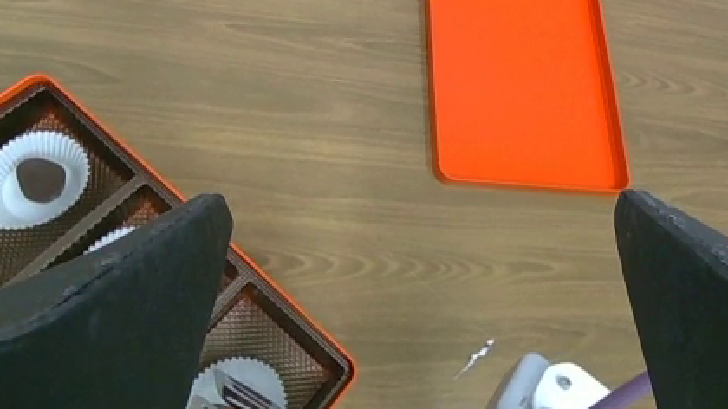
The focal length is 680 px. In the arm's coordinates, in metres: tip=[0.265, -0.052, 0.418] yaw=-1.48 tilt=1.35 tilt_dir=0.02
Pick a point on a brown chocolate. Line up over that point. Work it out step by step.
Brown chocolate: pixel (42, 179)
Spot straight below the gripper: (261, 378)
Error right in the picture ~ -0.169 m
Error up in the picture ~ 0.131 m
Picture right, in the arm's axes = (cos(yaw), sin(yaw)) = (cos(-1.48), sin(-1.48)) = (0.091, -0.996)
Picture up, in the arm's axes = (-sin(yaw), cos(yaw)) = (0.996, 0.091)
Move = error right * picture right + error up * picture up = -0.169 * (0.091, -0.996) + 0.131 * (0.996, 0.091) = (0.115, 0.180) m
New position = tip + move = (0.265, -0.052) + (0.115, 0.180) = (0.380, 0.128) m
Distance to move = sqrt(0.115**2 + 0.180**2) = 0.214 m
Lined up to begin with (within 0.02 m)? 0.214 >= 0.02, so no
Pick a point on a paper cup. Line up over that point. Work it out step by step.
Paper cup: pixel (2, 205)
Spot straight below the gripper: (261, 378)
Error right in the picture ~ -0.189 m
Error up in the picture ~ 0.109 m
Picture right, in the arm's axes = (cos(yaw), sin(yaw)) = (cos(-1.48), sin(-1.48)) = (0.091, -0.996)
Picture up, in the arm's axes = (-sin(yaw), cos(yaw)) = (0.996, 0.091)
Move = error right * picture right + error up * picture up = -0.189 * (0.091, -0.996) + 0.109 * (0.996, 0.091) = (0.091, 0.198) m
New position = tip + move = (0.265, -0.052) + (0.091, 0.198) = (0.356, 0.146) m
Distance to move = sqrt(0.091**2 + 0.198**2) = 0.218 m
Lined up to begin with (within 0.02 m)? 0.218 >= 0.02, so no
